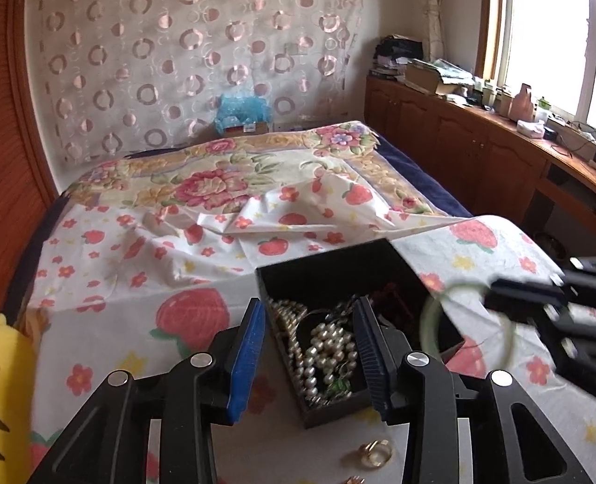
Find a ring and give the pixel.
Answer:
(375,452)

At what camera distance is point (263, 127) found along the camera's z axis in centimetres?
176.1

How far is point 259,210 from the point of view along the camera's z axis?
0.857 m

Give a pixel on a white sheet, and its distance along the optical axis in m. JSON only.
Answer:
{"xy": [133, 270], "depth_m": 0.575}

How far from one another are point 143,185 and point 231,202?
0.419 m

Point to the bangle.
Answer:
(431,313)

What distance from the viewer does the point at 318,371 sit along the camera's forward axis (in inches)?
8.22

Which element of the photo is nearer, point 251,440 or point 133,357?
point 251,440

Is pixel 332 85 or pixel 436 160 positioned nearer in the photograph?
pixel 436 160

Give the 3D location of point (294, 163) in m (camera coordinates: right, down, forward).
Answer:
(-0.016, -0.313, 1.120)

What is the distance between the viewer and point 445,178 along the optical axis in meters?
1.511

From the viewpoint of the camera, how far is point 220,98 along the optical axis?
5.725 ft

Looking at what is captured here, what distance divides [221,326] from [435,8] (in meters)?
2.256

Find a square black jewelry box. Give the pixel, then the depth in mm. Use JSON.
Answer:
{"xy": [338, 284], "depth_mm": 271}

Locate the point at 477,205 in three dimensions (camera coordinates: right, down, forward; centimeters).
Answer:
(96.9, -19.4, 132.1)

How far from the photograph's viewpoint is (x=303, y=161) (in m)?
1.139

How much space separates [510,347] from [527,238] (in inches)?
8.96

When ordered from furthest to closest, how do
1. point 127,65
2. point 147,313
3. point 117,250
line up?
1. point 127,65
2. point 117,250
3. point 147,313

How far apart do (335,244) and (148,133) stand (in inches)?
64.84

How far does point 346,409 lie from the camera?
17.2 cm

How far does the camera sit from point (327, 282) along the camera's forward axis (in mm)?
265
